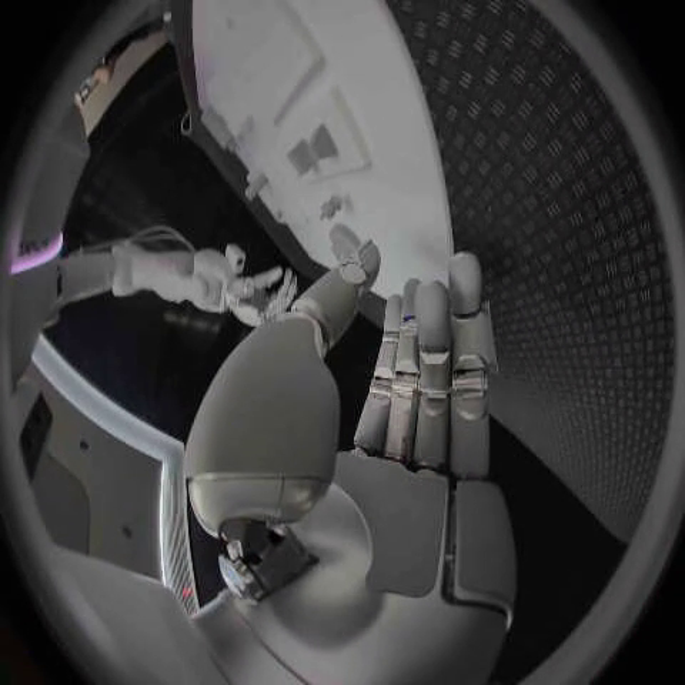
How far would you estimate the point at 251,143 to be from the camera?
20.0 centimetres

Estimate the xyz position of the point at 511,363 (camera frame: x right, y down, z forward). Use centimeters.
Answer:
(15.9, 1.6, 14.2)

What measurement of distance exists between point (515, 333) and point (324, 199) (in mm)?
220

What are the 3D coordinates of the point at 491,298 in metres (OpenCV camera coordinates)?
(0.113, -0.026, 0.122)

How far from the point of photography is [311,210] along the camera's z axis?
244 millimetres

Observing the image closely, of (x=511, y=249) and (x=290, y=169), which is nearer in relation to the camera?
(x=511, y=249)

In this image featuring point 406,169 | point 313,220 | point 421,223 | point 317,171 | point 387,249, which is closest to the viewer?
point 406,169

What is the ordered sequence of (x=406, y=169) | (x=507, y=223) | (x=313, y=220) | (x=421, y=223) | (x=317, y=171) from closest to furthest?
(x=507, y=223) → (x=406, y=169) → (x=421, y=223) → (x=317, y=171) → (x=313, y=220)

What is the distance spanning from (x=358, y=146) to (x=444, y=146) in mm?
59

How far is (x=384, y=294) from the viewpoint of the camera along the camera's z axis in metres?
0.282

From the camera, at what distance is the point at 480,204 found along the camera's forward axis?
8.3 cm

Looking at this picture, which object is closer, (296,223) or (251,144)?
(251,144)

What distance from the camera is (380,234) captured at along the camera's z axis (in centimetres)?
17.9

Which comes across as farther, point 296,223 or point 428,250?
point 296,223

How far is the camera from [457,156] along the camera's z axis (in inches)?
2.89

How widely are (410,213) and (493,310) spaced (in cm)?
9.2

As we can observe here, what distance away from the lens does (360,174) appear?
0.134 metres

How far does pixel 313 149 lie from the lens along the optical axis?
0.109 meters

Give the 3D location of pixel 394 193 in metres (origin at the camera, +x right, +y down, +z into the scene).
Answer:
(0.037, -0.088, 0.124)

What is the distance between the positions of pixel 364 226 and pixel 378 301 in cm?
15.2

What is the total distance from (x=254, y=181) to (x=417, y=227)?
9.43 inches

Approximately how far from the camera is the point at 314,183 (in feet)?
0.612
